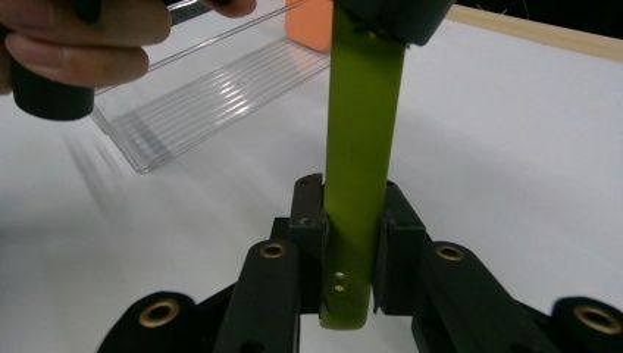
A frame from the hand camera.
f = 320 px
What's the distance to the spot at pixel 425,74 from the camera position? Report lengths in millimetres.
302 millimetres
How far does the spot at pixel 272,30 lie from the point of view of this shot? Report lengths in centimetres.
40.2 centimetres
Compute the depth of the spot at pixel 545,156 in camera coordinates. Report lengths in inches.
8.5 inches
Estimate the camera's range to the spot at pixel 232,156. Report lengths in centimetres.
25.2 centimetres
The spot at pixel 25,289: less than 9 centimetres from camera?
no
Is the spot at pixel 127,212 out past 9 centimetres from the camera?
yes
